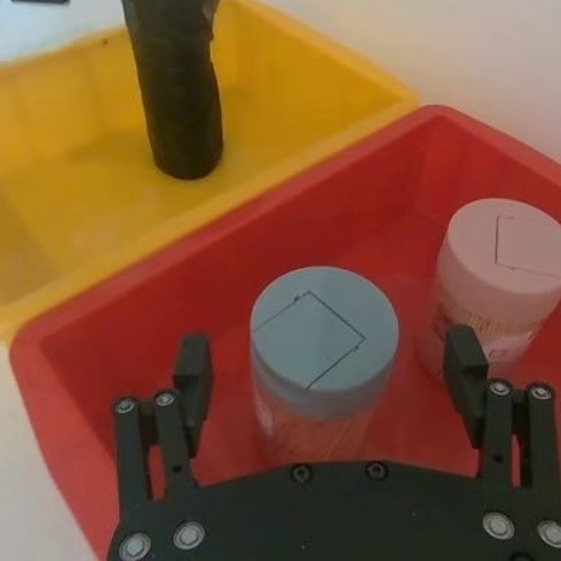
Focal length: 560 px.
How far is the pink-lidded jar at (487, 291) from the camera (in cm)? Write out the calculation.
Physical span ≈ 4.7 cm
Edges: (436, 275), (551, 312)
Span in the image = √((551 - 436)² + (312 - 275)²) = 121 px
Depth = focal length · physical span / span in the image = 560 · 4.7 / 121 = 21.8 cm
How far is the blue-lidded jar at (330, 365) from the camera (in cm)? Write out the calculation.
Physical span ≈ 4.6 cm
Edges: (252, 365), (391, 365)
Span in the image = 391 - 252 = 139 px
Depth = focal length · physical span / span in the image = 560 · 4.6 / 139 = 18.5 cm
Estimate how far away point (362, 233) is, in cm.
33.7
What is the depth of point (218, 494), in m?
0.107
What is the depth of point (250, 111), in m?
0.436
